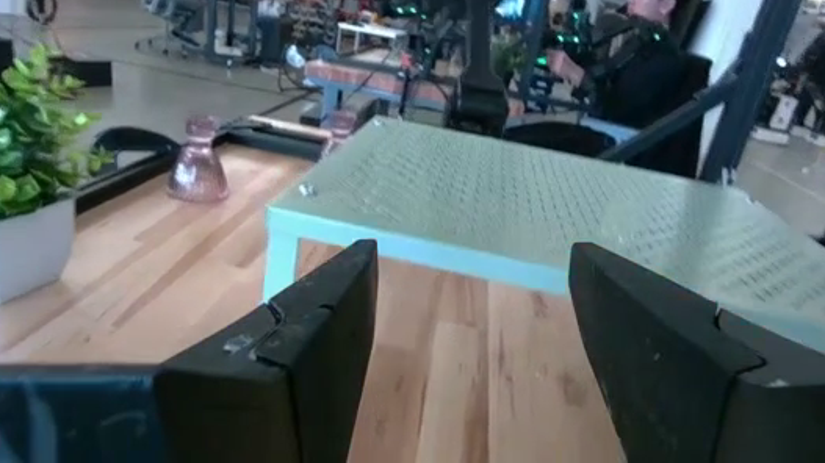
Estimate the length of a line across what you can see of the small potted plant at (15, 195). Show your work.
Real size ~ 16.9 cm
Endpoints: (15, 61), (15, 296)
Size in pixels = 296 - 61 = 235 px
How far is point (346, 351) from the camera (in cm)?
8.0
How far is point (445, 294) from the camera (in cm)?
49.0
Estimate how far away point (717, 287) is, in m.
0.227
